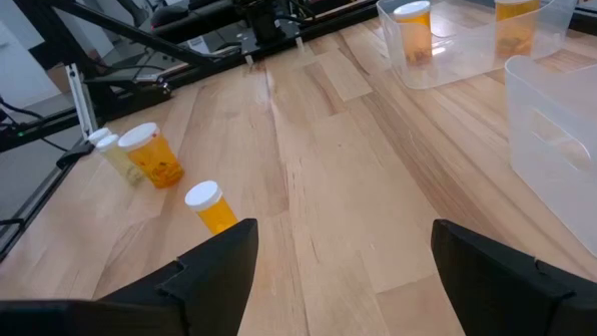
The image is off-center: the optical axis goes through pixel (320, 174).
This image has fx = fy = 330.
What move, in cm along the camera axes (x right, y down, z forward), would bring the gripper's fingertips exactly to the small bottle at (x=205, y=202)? (-9.3, 0.1, 12.7)
